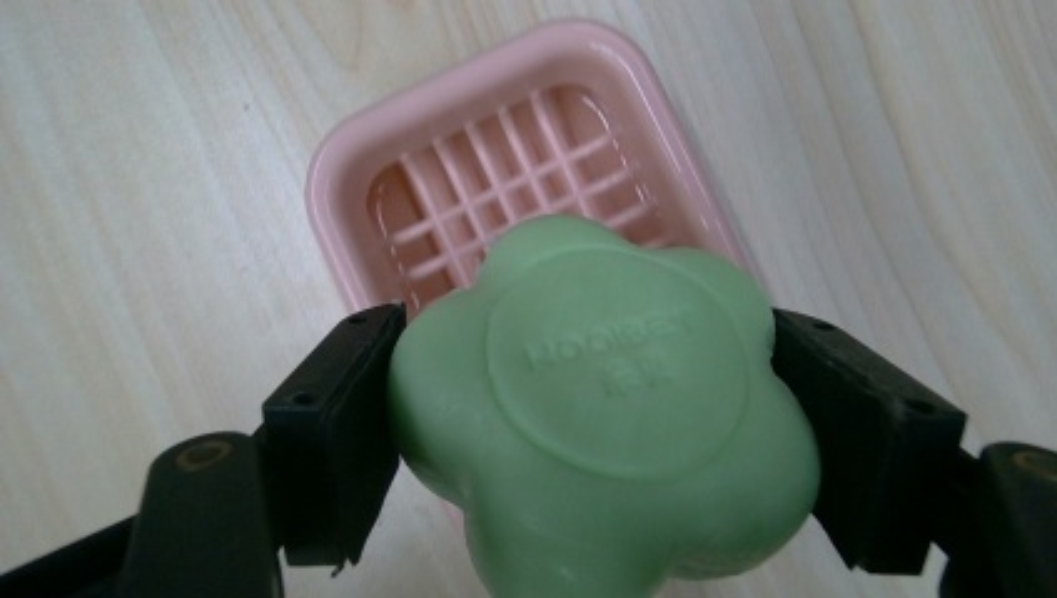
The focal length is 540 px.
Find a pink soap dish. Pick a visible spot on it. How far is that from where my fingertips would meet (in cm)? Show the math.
Where the fingertips would meet: pixel (570, 340), depth ≈ 11.2 cm
Pink soap dish: pixel (534, 133), depth ≈ 13.2 cm
Ahead = object depth - fingertip depth = 13.2 - 11.2 = 2.0 cm
Right of the fingertips ≈ -0.7 cm
Down from the fingertips ≈ -4.9 cm
Distance = √(ahead² + right² + down²) = √(2.0² + (-0.7)² + (-4.9)²) = 5.3 cm
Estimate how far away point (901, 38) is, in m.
0.148
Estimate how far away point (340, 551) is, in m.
0.069
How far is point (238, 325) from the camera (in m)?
0.154
